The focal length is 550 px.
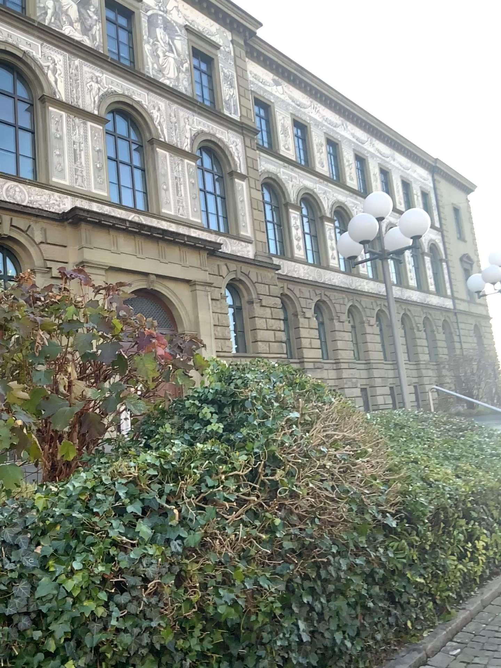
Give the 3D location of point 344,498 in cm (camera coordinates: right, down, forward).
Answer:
(60, 108, 348)

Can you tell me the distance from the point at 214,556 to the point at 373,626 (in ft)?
4.69

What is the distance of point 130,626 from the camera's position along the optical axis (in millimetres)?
2164

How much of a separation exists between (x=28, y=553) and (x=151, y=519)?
512 millimetres

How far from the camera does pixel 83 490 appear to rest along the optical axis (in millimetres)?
2461

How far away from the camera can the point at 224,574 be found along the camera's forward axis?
2.61 metres

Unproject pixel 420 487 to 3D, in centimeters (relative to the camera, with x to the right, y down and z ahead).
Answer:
(137, 129, 443)

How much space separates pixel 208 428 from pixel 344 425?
133 cm

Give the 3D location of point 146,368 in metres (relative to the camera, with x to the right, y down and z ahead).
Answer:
(-0.65, 0.26, 3.47)

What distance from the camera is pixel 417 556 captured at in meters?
4.10

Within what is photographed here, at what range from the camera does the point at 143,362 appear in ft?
11.4

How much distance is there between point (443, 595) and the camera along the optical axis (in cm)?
406

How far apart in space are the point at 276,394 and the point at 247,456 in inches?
31.7

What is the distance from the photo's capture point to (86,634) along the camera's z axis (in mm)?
2084

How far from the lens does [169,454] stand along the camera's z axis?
274 cm

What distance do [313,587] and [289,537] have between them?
1.02ft

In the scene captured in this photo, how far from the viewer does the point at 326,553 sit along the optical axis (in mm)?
3270
